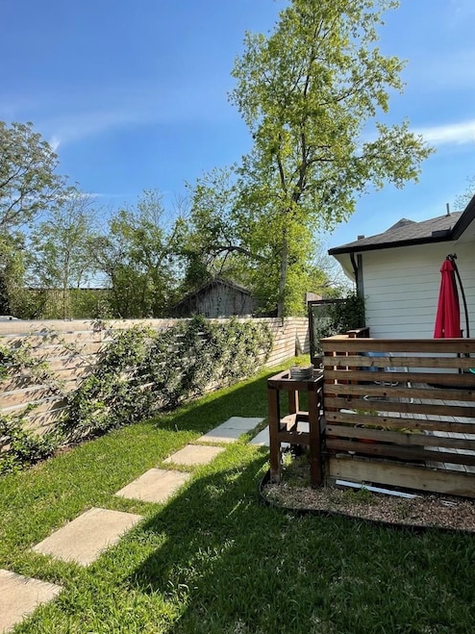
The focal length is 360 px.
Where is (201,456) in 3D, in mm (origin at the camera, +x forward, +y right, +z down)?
(4097, -399, 1585)

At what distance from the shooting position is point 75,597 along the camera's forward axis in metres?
2.00

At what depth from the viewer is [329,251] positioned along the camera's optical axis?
26.4 feet

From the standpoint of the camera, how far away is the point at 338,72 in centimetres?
1371

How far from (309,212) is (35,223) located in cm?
1672

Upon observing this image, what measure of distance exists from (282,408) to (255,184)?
40.9 feet

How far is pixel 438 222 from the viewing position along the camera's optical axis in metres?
7.88

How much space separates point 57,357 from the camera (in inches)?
175

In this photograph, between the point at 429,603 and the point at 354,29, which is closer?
the point at 429,603

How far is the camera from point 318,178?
15.7 meters

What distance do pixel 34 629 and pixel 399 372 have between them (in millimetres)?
2787

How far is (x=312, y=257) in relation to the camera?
653 inches

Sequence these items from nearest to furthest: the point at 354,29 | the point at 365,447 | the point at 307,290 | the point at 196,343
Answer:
1. the point at 365,447
2. the point at 196,343
3. the point at 354,29
4. the point at 307,290

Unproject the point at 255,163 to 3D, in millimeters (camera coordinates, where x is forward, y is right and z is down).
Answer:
(15744, 824, -6772)

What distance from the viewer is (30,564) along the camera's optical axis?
2324 mm

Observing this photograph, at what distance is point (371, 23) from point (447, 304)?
13.9m

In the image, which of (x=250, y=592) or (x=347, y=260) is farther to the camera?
(x=347, y=260)

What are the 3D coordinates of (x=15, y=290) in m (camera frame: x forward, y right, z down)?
(19.36, -11.58, -1.42)

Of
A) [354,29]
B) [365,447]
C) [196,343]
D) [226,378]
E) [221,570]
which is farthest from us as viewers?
[354,29]

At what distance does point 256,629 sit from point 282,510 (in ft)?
3.48

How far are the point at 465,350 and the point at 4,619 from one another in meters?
3.30

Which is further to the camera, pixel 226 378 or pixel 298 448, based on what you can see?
pixel 226 378

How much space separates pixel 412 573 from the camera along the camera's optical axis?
194cm
